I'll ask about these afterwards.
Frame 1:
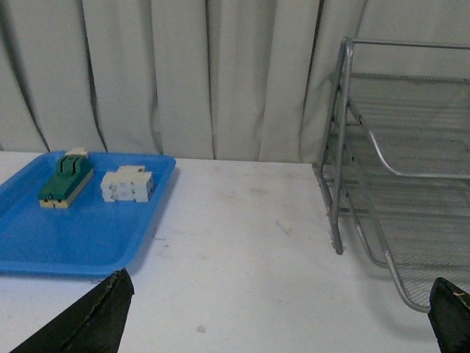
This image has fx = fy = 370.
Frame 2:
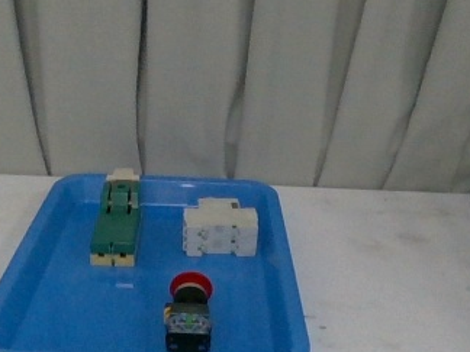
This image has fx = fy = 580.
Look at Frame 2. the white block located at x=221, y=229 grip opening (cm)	7.5
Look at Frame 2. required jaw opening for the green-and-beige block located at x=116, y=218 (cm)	4.5
